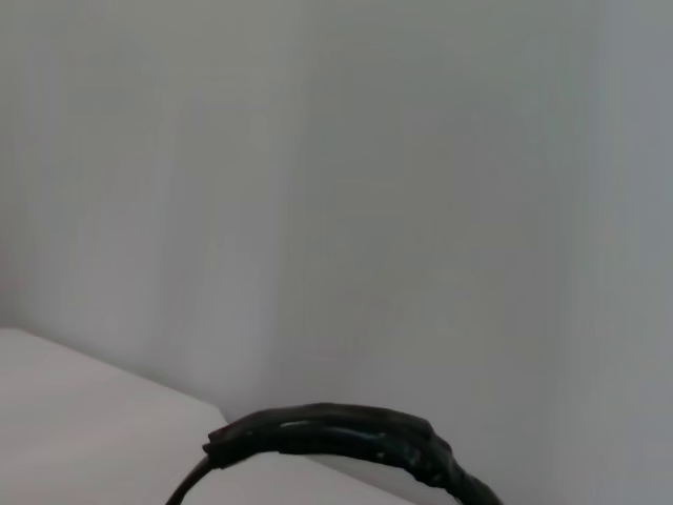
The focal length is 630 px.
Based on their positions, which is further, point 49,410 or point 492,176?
point 49,410

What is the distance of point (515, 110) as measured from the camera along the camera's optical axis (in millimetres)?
446

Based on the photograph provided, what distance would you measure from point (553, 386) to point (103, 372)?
47.2 cm

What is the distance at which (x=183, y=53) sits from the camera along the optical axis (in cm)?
62.1

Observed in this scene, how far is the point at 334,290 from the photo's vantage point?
54.7cm

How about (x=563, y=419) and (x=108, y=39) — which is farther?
(x=108, y=39)

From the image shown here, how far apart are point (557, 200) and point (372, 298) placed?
16.8 centimetres

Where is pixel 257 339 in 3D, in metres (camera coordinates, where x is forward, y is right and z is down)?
(0.603, -0.082, 0.081)

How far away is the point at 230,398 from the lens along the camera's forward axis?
0.628 m

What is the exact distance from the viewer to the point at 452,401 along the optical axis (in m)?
0.494

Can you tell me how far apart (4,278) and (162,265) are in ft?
0.976

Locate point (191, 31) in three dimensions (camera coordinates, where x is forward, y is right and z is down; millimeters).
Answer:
(613, -145, -213)

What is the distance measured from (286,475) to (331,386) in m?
0.088

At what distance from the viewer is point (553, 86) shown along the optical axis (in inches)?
16.96

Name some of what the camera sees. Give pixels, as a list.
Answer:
- handle (337,432)

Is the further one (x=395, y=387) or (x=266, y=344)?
(x=266, y=344)

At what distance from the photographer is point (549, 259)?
0.442 meters

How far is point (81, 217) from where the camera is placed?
733mm
